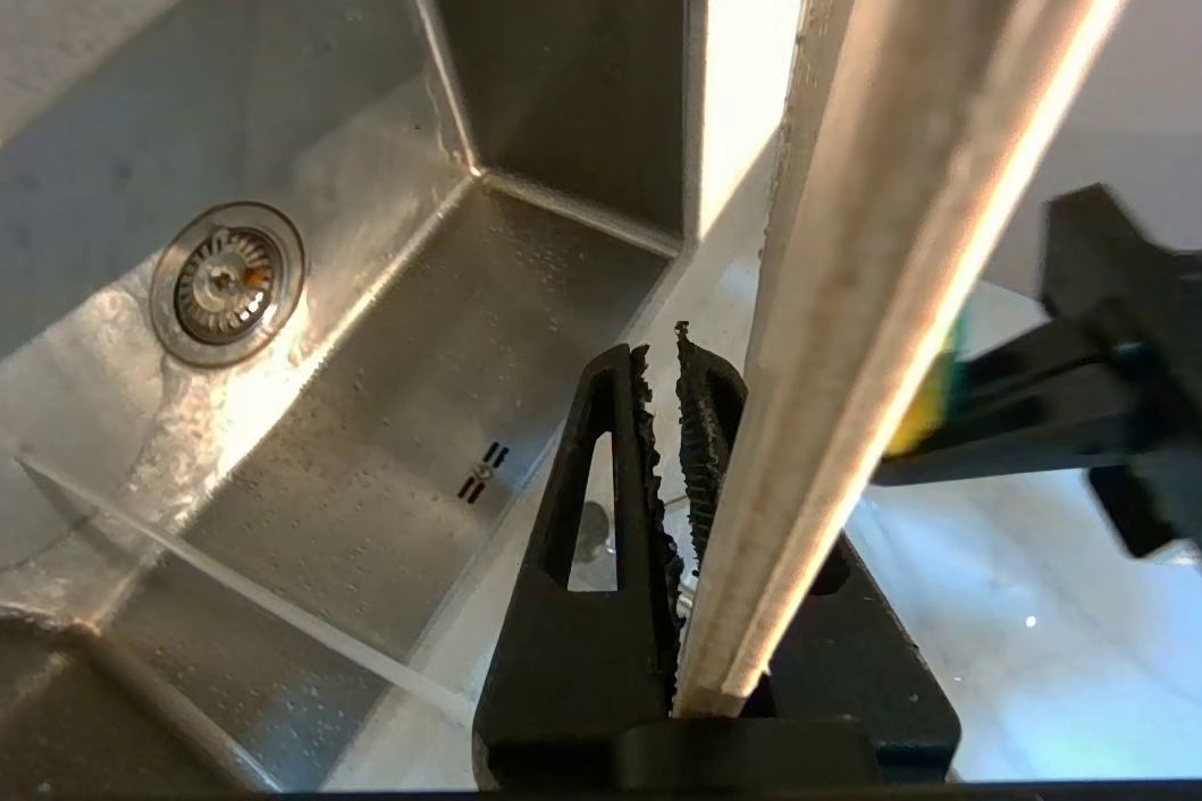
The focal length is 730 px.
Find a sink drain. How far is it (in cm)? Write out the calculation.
Location: (230, 266)
Edges: (163, 343), (292, 224)
Apparent span = sqrt((292 - 163)^2 + (343 - 224)^2) = 176 px
Real span: about 11.4 cm
Distance from the camera = focal length * real span / apparent span = 730 * 11.4 / 176 = 47.3 cm
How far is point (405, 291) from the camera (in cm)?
60.0
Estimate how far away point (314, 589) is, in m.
0.504
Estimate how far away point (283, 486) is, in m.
0.535
